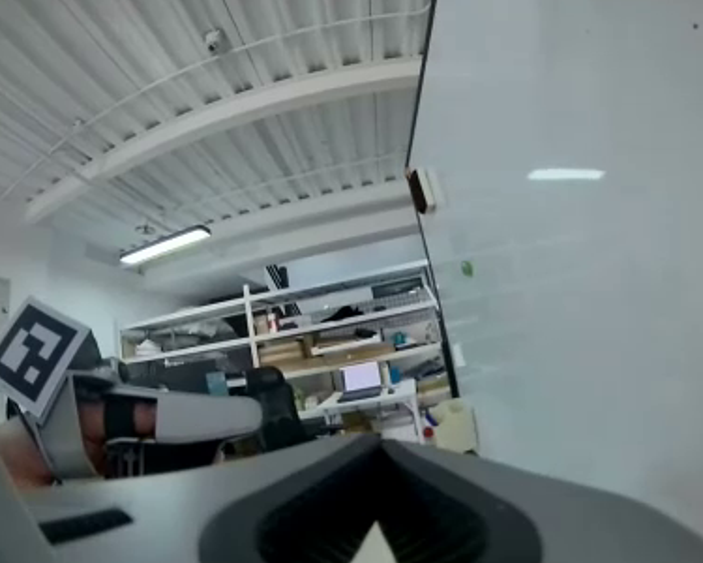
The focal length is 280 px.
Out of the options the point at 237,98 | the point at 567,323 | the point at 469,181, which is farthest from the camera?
the point at 237,98

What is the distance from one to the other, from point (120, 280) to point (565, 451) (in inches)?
188.36

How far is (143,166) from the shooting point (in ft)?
7.10

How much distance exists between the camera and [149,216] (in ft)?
9.59

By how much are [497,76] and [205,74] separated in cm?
203.0

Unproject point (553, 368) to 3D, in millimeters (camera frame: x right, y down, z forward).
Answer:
(238, 104, 279)

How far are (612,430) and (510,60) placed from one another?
39.8 centimetres

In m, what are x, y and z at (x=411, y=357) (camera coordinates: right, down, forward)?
(0.620, 0.797, 2.860)

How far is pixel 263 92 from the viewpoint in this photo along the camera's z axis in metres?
1.73

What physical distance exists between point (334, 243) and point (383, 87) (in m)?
2.16

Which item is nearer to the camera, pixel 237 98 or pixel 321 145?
pixel 237 98

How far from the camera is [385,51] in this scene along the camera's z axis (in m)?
1.63

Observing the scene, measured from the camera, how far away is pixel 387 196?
3288mm

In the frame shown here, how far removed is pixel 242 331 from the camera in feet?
15.04

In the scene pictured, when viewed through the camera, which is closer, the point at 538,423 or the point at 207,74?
the point at 538,423

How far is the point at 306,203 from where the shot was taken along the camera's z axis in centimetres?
335.5

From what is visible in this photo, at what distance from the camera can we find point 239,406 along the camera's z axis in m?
0.18

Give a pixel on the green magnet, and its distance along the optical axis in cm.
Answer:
(465,269), 53.3 cm
